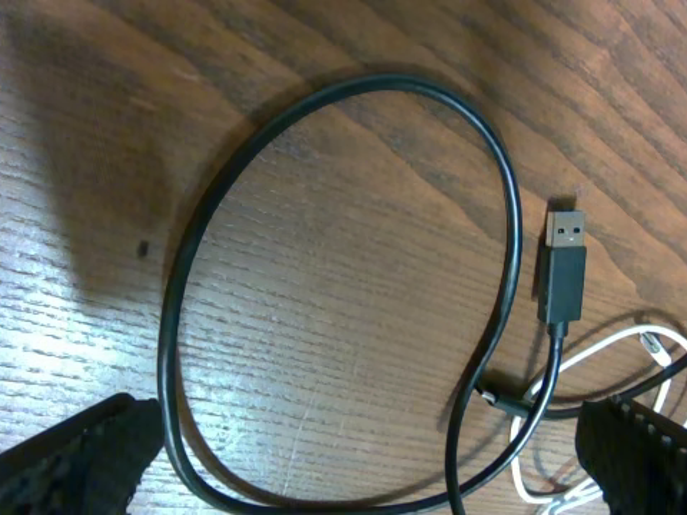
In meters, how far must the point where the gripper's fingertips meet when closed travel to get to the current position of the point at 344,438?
0.079

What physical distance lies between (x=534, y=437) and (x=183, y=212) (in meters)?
0.172

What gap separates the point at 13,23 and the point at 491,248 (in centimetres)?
14.1

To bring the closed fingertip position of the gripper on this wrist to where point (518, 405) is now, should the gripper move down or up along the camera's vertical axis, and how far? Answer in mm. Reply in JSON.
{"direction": "down", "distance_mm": 24}

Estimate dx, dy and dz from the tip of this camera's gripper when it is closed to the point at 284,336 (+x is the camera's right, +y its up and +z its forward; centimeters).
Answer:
(-2.3, 0.9, 5.2)

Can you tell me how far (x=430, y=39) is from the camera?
128 mm

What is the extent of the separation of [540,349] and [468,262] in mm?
56

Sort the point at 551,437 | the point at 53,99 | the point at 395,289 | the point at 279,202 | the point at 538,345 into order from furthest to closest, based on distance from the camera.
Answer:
the point at 551,437 → the point at 538,345 → the point at 395,289 → the point at 279,202 → the point at 53,99

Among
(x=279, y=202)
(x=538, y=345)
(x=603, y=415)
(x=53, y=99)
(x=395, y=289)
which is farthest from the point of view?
(x=538, y=345)

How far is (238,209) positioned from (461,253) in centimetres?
7.4

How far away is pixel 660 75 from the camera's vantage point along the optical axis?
153mm

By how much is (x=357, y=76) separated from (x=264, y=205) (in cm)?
4.3

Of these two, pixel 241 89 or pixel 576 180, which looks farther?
pixel 576 180

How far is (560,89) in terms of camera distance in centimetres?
14.4

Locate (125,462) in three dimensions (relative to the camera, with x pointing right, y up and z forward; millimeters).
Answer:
(-38, -36, 83)

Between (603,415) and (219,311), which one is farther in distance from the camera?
(219,311)

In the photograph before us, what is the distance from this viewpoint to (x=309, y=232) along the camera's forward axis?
0.138 meters

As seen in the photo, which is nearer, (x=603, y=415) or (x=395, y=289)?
(x=603, y=415)

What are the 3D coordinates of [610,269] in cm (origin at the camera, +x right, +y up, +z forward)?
(10.6, -0.5, 17.7)

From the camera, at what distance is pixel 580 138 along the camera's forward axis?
152 mm

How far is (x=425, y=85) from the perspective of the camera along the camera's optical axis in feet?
0.424

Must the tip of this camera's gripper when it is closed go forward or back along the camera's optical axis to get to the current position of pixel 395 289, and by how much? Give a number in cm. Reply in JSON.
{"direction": "forward", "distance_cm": 5.7}

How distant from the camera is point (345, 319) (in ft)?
0.495

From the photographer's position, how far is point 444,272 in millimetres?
156

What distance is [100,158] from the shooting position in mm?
116

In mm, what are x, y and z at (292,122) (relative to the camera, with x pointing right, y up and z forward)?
(-13, 35, 123)
